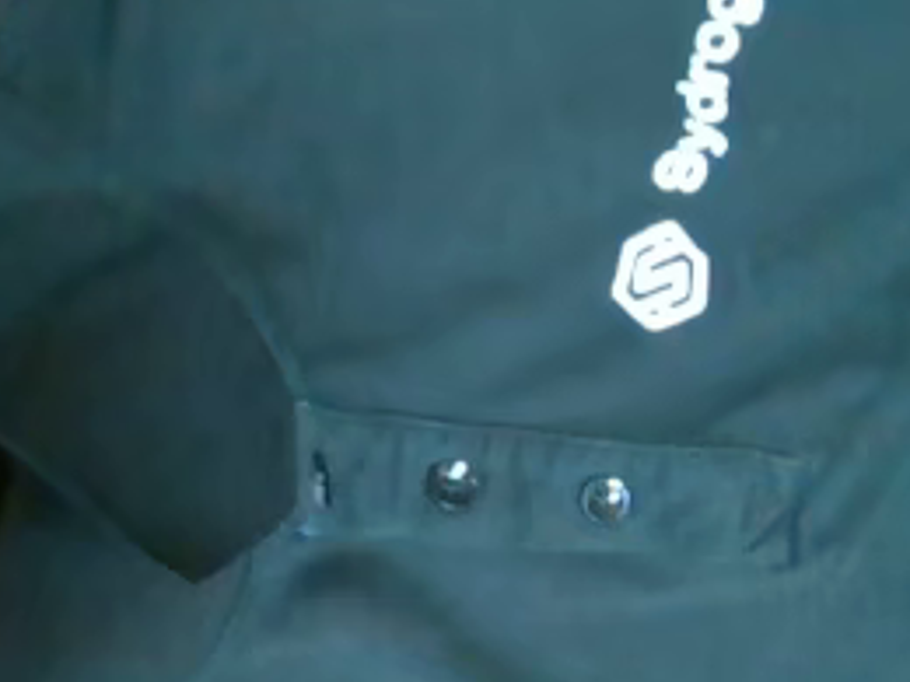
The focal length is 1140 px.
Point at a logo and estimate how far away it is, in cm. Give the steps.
Position in the image: (663, 285)
Edge pixels: (628, 239), (694, 316)
Size in the image = √((694 - 628)² + (316 - 239)²) = 101 px
Real size ≈ 2.5 cm
Distance = focal length × real size / size in the image = 1140 × 2.5 / 101 = 28.2 cm
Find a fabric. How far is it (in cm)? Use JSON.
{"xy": [764, 138], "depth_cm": 26.6}
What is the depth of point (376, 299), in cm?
26.3
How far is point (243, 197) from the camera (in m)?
0.25
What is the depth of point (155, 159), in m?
0.25
